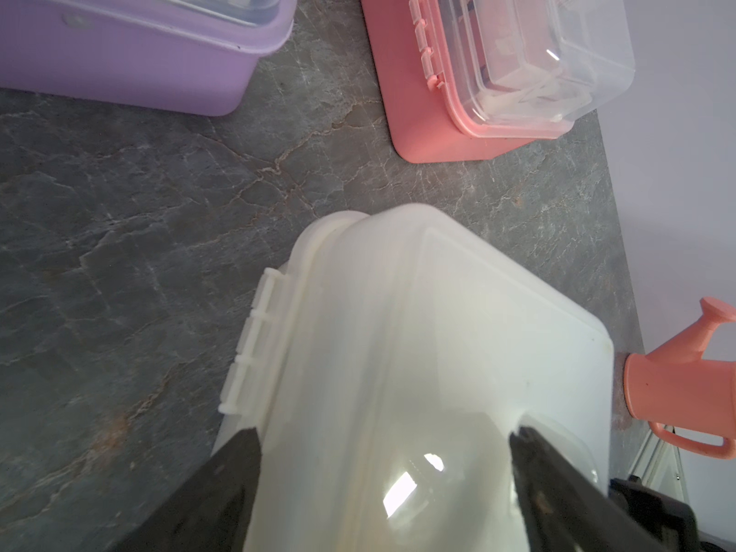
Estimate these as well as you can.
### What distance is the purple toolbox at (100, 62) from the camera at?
About 124 millimeters.

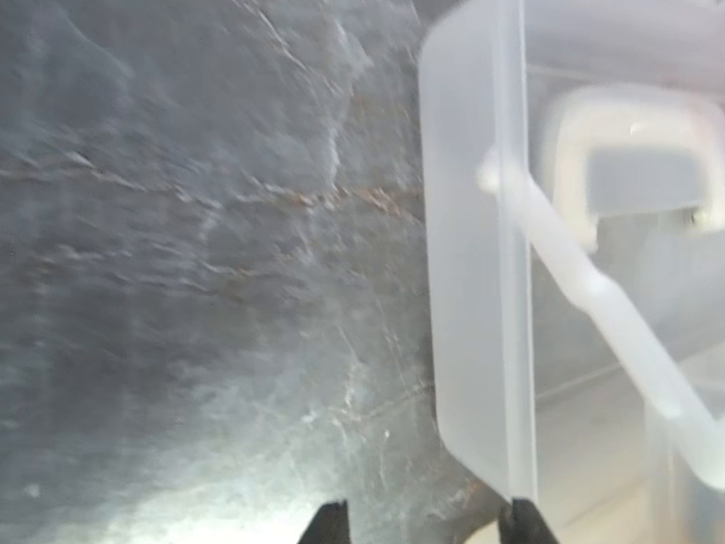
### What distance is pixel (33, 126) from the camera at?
About 110 millimeters.

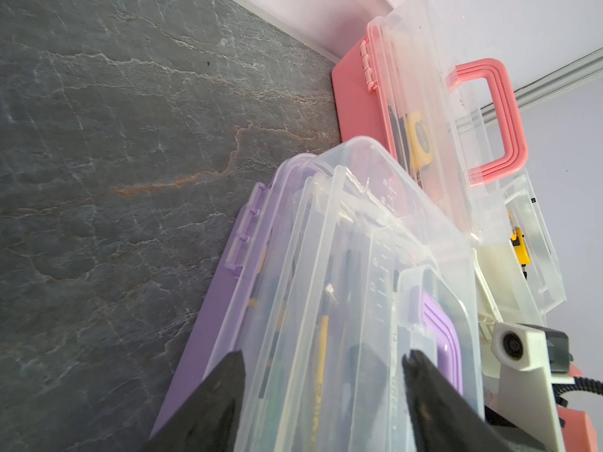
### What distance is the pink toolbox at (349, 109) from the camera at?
About 297 millimeters.

